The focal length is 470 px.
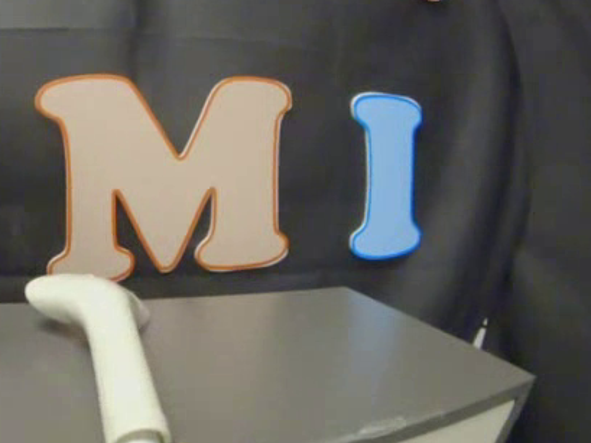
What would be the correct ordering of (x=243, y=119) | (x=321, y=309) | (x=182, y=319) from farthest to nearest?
(x=243, y=119) > (x=321, y=309) > (x=182, y=319)

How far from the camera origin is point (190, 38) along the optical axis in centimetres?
62.6

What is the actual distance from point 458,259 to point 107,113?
70.1 cm

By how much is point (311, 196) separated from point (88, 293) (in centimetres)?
45.2

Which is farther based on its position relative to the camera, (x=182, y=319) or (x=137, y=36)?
(x=137, y=36)

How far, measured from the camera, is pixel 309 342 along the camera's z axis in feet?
1.301

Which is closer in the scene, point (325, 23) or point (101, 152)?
point (101, 152)

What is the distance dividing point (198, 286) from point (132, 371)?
0.430m

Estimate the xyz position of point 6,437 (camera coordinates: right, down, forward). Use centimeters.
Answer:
(-14.1, 13.5, 19.1)

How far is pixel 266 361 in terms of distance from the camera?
0.349 m

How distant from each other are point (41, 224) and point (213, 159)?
26.0cm

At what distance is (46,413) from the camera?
0.742ft

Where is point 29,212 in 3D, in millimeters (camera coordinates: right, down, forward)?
(-339, -17, 541)

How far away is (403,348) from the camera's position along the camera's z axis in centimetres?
39.7

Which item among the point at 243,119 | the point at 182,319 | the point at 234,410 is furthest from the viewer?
the point at 243,119

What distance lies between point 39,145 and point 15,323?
0.295m

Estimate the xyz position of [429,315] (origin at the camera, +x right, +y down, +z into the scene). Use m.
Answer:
(0.280, 0.190, 0.898)

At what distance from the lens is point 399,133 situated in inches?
32.00

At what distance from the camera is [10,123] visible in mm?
515

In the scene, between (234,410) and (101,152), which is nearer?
(234,410)

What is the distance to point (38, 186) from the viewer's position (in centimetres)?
54.3

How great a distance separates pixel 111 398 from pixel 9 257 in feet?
1.405

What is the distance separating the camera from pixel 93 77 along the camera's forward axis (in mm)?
562
